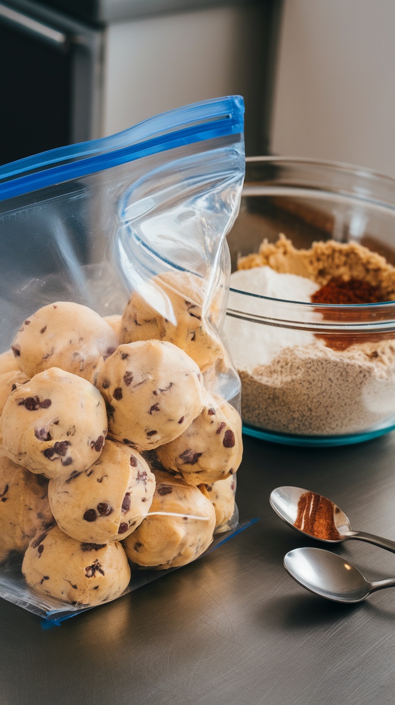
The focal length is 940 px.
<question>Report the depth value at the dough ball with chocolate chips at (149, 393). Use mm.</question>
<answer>374</answer>
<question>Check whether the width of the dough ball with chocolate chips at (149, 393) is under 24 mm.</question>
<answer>No</answer>
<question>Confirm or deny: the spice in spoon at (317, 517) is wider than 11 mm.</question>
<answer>Yes</answer>
